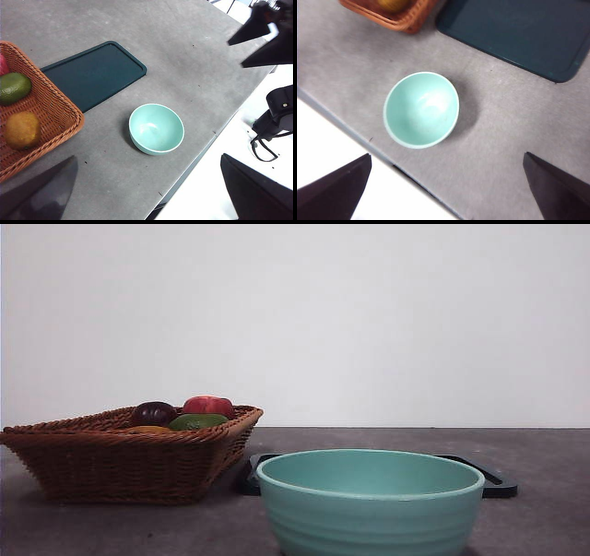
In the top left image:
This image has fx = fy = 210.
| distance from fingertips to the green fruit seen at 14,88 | 39.6 centimeters |
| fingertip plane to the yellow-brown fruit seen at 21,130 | 22.2 centimeters |
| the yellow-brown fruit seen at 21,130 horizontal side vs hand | left |
